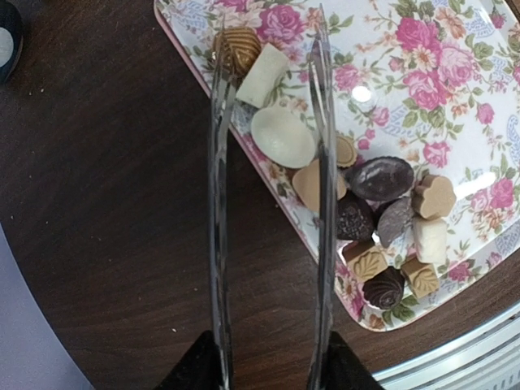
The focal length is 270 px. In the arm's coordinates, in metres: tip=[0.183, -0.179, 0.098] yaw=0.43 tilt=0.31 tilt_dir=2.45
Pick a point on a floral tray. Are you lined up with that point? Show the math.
Floral tray: pixel (435, 62)
Going straight down, the gripper lands at: (288, 261)
Gap right in the picture ≈ 0.097 m
Gap up in the picture ≈ 0.134 m
Picture right, in the arm's axes = (cos(yaw), sin(yaw)) = (cos(0.43), sin(0.43)) = (0.909, 0.417)
Picture up, in the arm's axes = (-sin(yaw), cos(yaw)) = (-0.417, 0.909)
Move = gap right × picture right + gap up × picture up = 0.097 × (0.909, 0.417) + 0.134 × (-0.417, 0.909) = (0.032, 0.162) m
New position = tip + move = (0.183, -0.179) + (0.032, 0.162) = (0.215, -0.017) m
Length of the move = √(0.032² + 0.162²) = 0.165 m
Lined up (within 0.02 m)? 0.165 ≥ 0.02, so no
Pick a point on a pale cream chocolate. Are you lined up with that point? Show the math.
Pale cream chocolate: pixel (305, 179)
Going straight down, the gripper lands at: (288, 261)
Gap right in the picture ≈ 0.011 m
Gap up in the picture ≈ 0.057 m
Picture right, in the arm's axes = (cos(yaw), sin(yaw)) = (cos(0.43), sin(0.43)) = (0.909, 0.417)
Picture up, in the arm's axes = (-sin(yaw), cos(yaw)) = (-0.417, 0.909)
Move = gap right × picture right + gap up × picture up = 0.011 × (0.909, 0.417) + 0.057 × (-0.417, 0.909) = (-0.014, 0.056) m
New position = tip + move = (0.183, -0.179) + (-0.014, 0.056) = (0.169, -0.123) m
Length of the move = √((-0.014)² + 0.056²) = 0.058 m
Lined up (within 0.02 m)? 0.058 ≥ 0.02, so no
